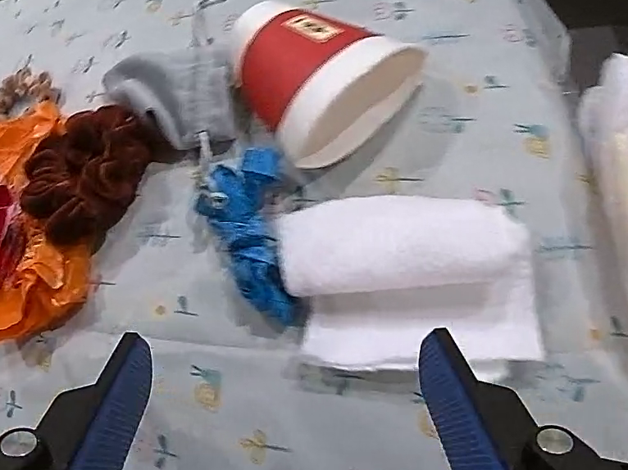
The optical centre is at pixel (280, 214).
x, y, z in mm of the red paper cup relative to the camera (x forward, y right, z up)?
(220, 18, 60)

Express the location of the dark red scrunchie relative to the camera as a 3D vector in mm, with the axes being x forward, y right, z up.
(249, -104, 22)

